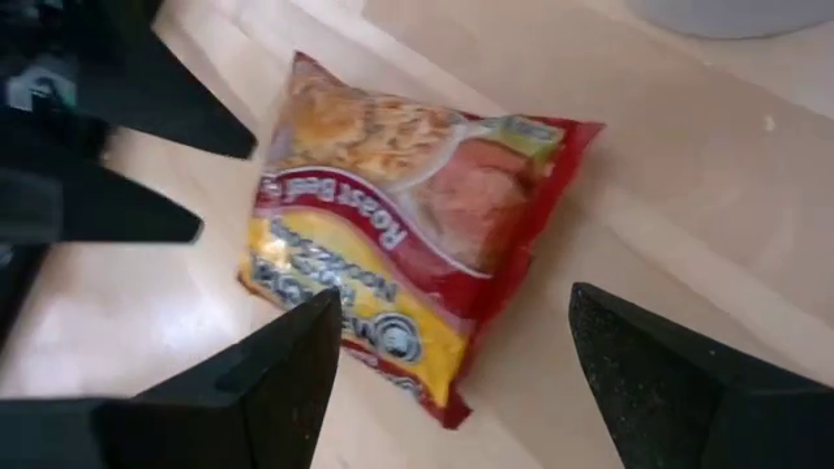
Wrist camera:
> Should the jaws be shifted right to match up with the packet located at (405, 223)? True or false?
false
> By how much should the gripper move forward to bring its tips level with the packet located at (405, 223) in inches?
1.9 inches
